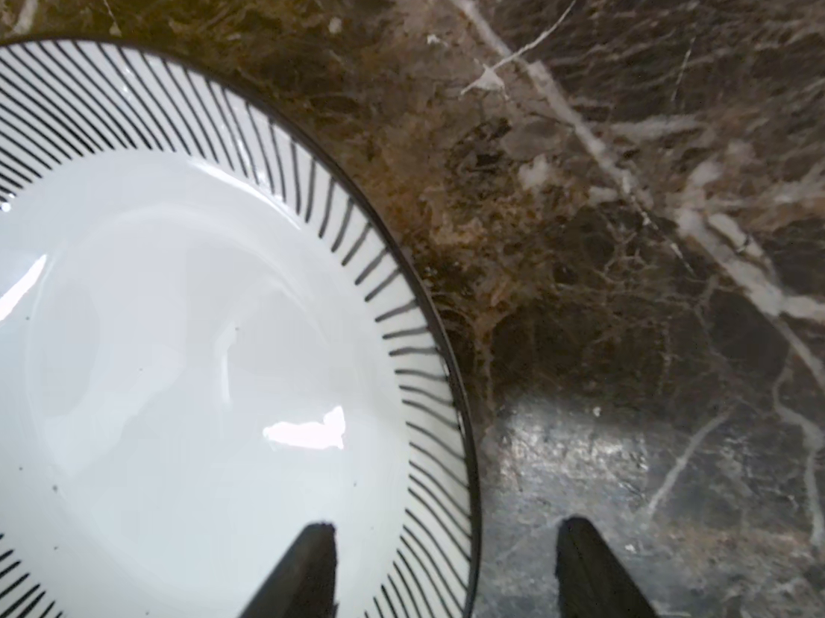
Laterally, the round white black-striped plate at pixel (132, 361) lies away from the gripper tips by 91 mm left.
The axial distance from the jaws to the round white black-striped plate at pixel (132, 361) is 59 mm.
